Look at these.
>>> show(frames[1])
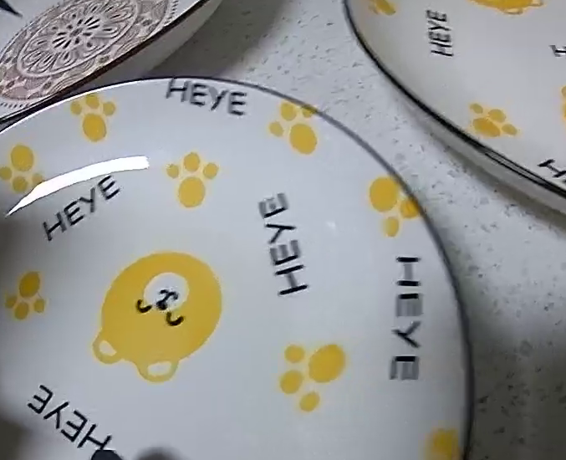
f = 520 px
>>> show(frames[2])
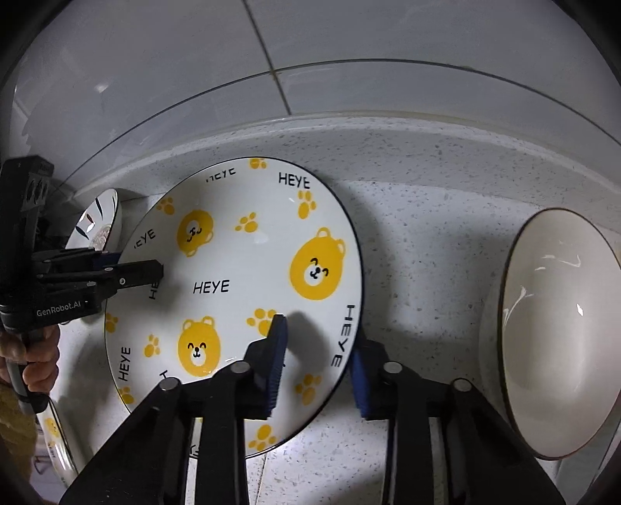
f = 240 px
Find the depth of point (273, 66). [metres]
Around 0.106 meters.
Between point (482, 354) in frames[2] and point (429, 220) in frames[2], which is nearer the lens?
Point (482, 354) in frames[2] is closer.
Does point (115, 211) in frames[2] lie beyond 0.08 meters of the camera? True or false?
true
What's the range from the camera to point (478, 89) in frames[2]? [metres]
I'd say 0.084 meters.
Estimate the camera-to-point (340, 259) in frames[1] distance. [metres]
It's 0.129 meters away.
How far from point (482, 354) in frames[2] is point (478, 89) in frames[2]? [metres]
My estimate is 0.150 meters.
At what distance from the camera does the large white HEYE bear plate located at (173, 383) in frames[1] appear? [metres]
I'd say 0.128 meters.
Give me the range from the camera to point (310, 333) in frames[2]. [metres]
About 0.113 meters from the camera.
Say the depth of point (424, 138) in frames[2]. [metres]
Its depth is about 0.123 meters.
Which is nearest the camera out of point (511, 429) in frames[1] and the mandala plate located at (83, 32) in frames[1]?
Point (511, 429) in frames[1] is closer.
